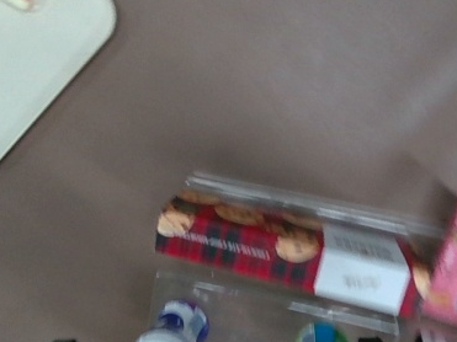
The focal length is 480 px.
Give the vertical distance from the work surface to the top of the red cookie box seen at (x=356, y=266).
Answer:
Roughly 11.2cm.
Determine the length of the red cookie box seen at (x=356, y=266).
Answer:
Roughly 22.0cm.
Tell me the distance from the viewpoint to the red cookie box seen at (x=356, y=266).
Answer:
Roughly 39.7cm.
